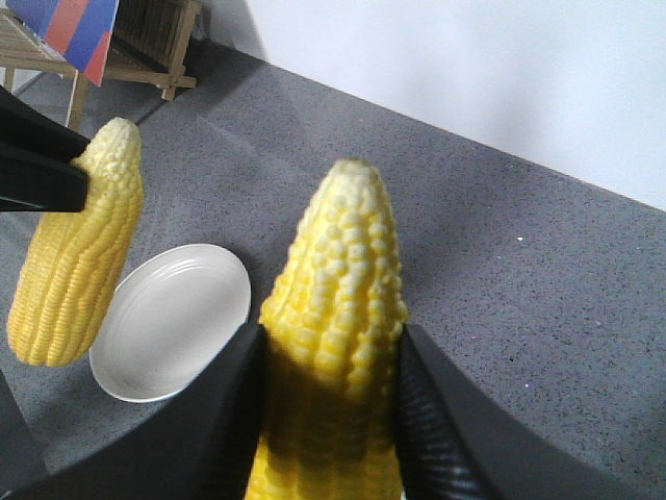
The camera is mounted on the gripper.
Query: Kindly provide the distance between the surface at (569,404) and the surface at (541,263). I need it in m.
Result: Close to 0.141 m.
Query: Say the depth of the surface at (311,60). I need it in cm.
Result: Maybe 78.9 cm.
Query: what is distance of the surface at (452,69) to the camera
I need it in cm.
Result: Close to 58.3 cm.
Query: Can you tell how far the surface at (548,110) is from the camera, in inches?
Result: 20.7 in from the camera.
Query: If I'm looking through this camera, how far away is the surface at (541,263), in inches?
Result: About 20.0 in from the camera.
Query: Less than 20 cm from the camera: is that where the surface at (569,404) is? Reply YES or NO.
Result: NO
